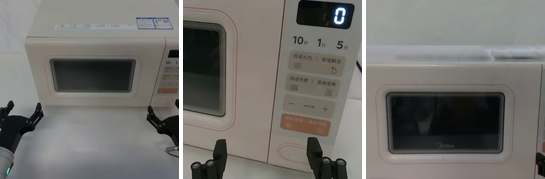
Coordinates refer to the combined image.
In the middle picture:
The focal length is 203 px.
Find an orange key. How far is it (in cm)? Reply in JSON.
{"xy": [307, 124], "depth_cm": 24.7}
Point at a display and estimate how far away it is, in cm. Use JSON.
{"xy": [325, 15], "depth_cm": 19.9}
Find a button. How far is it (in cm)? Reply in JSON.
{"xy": [294, 150], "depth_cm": 26.5}
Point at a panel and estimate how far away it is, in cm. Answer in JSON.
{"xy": [317, 71], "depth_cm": 22.1}
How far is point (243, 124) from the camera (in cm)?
27.0
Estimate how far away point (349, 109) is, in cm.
47.4
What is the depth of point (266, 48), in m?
0.226
